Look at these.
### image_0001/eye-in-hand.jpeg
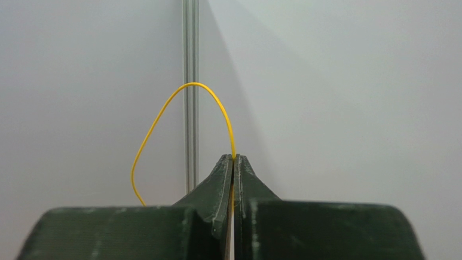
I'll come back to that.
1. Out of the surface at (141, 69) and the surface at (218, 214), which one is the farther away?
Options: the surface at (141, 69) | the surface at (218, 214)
the surface at (141, 69)
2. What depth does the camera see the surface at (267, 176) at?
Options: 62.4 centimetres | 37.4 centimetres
62.4 centimetres
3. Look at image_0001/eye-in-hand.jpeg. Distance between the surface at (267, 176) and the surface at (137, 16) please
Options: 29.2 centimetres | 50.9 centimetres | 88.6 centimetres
50.9 centimetres
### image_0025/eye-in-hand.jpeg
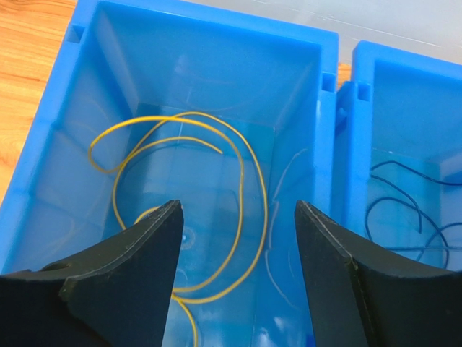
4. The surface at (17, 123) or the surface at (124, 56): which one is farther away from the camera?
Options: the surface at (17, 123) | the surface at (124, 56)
the surface at (17, 123)
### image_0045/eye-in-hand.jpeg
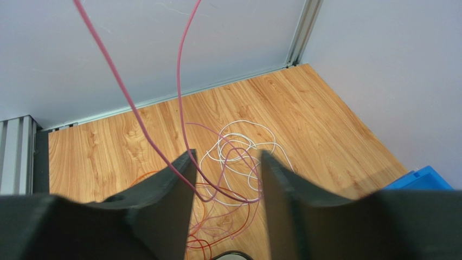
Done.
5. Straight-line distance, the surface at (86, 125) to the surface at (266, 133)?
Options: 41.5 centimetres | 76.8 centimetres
41.5 centimetres
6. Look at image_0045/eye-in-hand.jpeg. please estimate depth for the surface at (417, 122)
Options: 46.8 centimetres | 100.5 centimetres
46.8 centimetres
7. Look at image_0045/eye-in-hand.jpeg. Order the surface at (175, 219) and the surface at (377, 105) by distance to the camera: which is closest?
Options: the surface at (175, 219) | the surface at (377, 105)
the surface at (175, 219)
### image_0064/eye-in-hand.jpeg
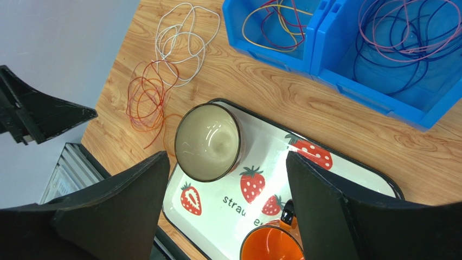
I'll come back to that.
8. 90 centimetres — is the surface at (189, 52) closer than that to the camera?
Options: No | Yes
Yes
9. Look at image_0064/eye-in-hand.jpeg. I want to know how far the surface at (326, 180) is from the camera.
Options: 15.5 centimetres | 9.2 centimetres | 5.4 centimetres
9.2 centimetres
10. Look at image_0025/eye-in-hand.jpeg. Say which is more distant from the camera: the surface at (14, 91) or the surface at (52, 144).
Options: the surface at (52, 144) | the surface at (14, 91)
the surface at (14, 91)
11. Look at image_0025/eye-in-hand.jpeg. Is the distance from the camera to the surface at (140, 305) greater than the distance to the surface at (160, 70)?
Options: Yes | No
No
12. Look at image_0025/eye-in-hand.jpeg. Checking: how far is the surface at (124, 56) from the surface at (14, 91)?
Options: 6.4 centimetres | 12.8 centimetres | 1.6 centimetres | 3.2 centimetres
12.8 centimetres
